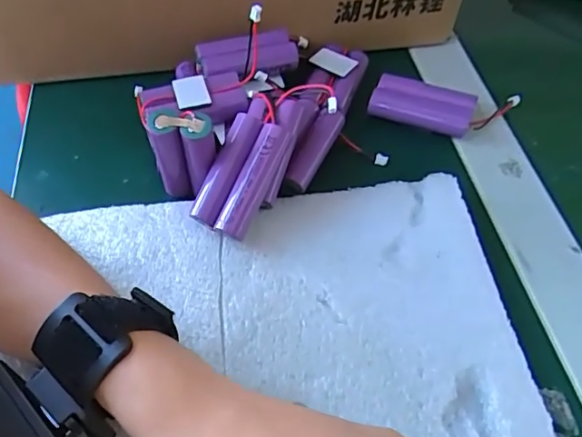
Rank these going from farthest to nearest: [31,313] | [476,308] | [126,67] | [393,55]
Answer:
[393,55]
[126,67]
[476,308]
[31,313]

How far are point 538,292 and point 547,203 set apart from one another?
69 mm

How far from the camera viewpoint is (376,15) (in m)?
0.425

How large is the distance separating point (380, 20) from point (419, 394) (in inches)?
11.22

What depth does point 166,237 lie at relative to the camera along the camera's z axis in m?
0.303

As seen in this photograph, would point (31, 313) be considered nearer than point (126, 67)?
Yes

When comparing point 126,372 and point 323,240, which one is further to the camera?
point 323,240

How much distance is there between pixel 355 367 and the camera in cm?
26.7

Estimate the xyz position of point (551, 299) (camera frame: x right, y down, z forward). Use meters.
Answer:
(0.139, 0.047, 0.315)

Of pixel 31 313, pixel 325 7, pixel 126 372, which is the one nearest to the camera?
pixel 126 372

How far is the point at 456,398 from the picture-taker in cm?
26.1

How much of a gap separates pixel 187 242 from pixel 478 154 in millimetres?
206

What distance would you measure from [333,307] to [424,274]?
0.053m

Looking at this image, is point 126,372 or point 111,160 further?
point 111,160

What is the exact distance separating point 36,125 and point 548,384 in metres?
0.361

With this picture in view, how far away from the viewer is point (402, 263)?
1.008 feet

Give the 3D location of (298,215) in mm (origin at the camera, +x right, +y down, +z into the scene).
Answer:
(2, 0, 330)

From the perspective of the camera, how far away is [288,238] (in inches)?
12.40

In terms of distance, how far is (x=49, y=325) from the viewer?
190 millimetres

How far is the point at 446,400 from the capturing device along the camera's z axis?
0.260 metres

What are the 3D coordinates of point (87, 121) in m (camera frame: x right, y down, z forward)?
(-0.152, -0.072, 0.383)

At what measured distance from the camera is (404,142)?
1.265ft

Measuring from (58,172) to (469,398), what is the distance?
0.283 m
